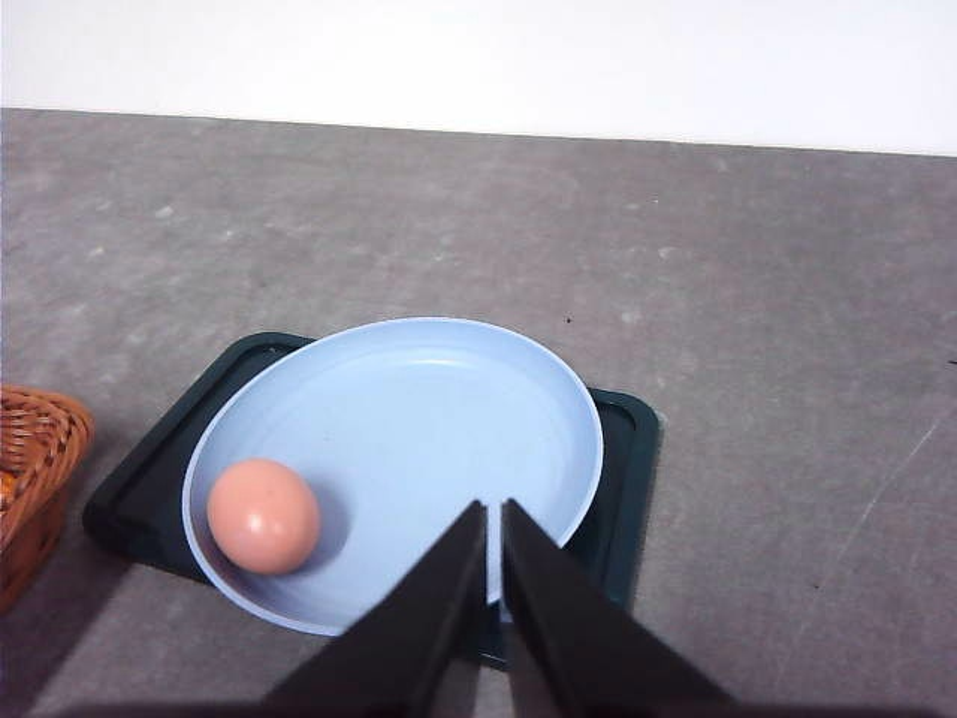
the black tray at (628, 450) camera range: 14 inches
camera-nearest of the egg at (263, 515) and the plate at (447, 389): The egg
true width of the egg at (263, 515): 2 inches
